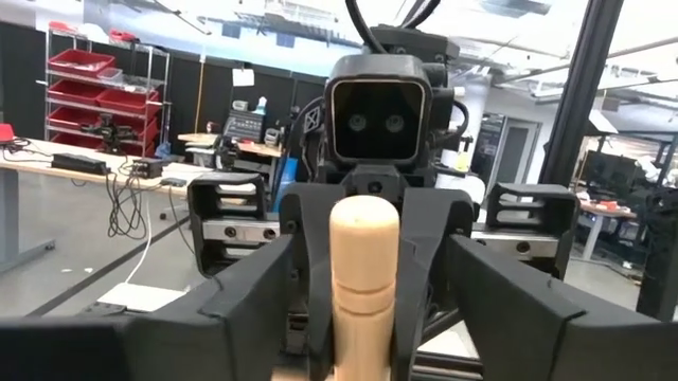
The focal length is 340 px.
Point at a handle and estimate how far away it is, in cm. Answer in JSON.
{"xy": [363, 217], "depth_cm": 7.9}
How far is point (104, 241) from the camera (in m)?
2.821
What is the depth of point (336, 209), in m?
0.084
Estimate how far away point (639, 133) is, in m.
4.673
